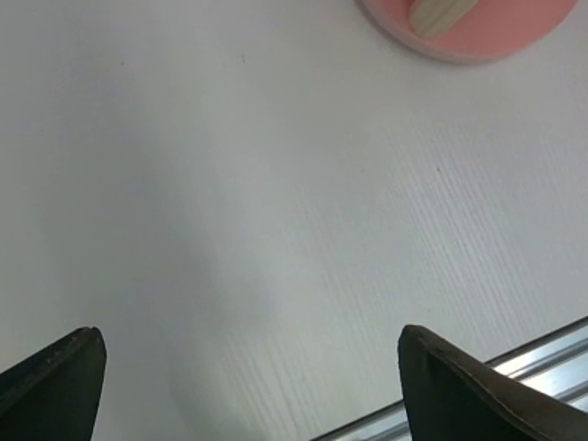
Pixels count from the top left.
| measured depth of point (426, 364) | 5 in |
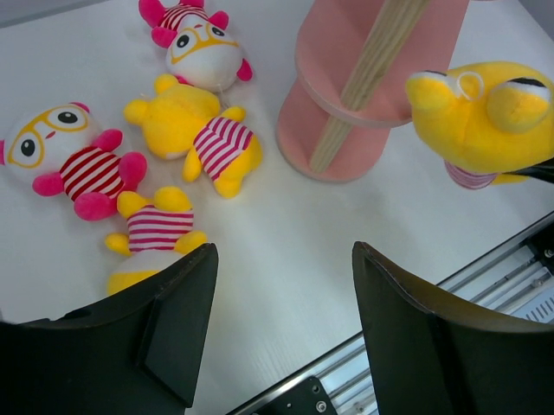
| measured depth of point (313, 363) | 18 in |
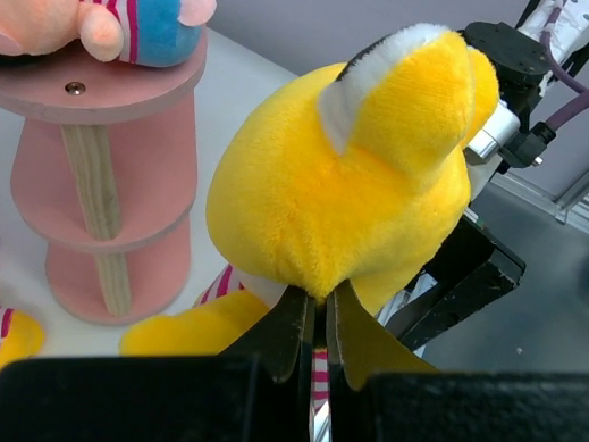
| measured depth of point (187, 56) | 13 in |
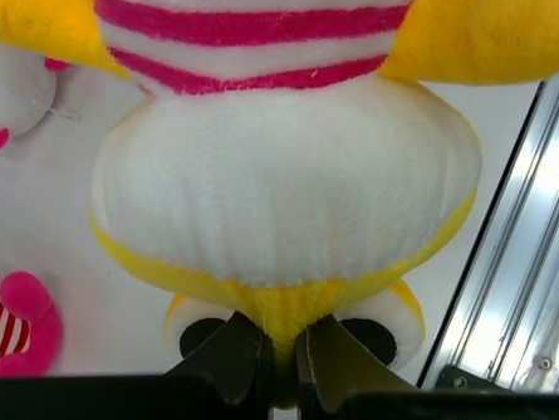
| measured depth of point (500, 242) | 16 in |
